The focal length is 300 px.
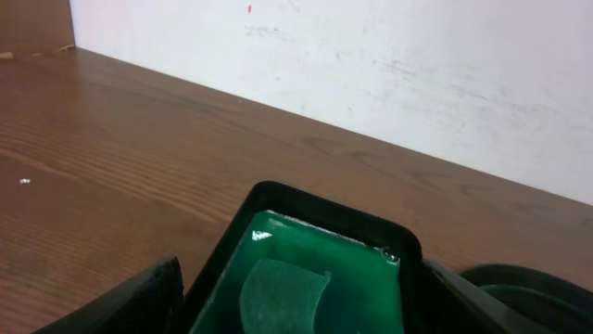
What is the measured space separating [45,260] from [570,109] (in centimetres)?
77.0

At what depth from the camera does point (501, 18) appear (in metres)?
0.482

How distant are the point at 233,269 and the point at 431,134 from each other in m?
0.479

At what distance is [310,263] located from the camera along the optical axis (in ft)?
1.001

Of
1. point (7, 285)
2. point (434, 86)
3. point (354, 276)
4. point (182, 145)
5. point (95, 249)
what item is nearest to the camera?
point (7, 285)

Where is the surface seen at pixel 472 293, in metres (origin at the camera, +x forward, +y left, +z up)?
(0.070, -0.041, -0.030)

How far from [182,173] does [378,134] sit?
39.6 cm

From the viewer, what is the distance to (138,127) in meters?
0.439

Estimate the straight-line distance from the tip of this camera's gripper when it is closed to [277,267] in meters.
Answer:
0.169

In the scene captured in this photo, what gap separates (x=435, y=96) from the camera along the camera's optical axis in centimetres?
55.8

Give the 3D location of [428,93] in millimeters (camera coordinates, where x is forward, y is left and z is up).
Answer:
(556, -240, 137)

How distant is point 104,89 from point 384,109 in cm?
50.4

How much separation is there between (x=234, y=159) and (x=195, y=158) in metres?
0.053

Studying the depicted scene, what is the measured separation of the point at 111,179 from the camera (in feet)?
1.104

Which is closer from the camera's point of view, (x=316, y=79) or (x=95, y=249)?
(x=95, y=249)

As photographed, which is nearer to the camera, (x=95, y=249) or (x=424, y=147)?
(x=95, y=249)

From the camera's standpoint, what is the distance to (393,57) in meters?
0.536

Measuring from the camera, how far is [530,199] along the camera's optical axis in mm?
572

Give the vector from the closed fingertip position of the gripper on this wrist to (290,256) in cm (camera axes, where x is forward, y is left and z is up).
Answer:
(21.2, 0.8, -5.7)

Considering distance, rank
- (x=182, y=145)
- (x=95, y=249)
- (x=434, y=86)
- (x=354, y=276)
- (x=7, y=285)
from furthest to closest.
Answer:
(x=434, y=86) → (x=182, y=145) → (x=354, y=276) → (x=95, y=249) → (x=7, y=285)

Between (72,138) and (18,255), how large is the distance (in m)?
0.186

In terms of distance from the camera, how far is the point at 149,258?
0.874 ft

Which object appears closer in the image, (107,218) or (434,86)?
(107,218)

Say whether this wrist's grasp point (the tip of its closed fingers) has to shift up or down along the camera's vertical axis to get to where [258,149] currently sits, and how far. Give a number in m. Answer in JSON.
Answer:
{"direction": "up", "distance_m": 0.061}

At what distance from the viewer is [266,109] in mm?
606

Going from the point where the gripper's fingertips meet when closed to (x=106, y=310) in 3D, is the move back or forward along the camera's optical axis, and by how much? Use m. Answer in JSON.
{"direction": "back", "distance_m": 0.034}

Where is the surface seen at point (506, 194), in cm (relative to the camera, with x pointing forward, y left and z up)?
(56.0, -39.0, -5.1)
